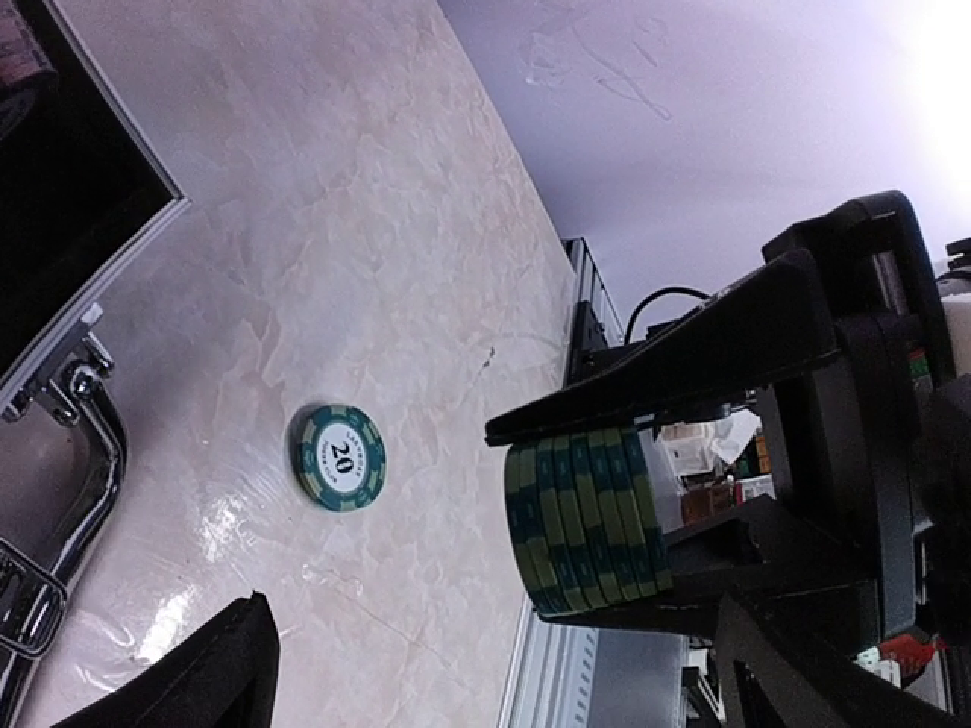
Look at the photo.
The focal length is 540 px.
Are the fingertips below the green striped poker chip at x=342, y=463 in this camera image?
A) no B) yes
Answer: B
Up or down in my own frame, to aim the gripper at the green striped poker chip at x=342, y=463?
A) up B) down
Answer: B
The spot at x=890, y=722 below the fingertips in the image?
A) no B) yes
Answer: B
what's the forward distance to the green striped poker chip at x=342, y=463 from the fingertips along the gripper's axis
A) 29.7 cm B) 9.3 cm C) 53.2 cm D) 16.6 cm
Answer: B
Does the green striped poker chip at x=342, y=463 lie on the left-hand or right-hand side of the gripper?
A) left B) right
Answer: A
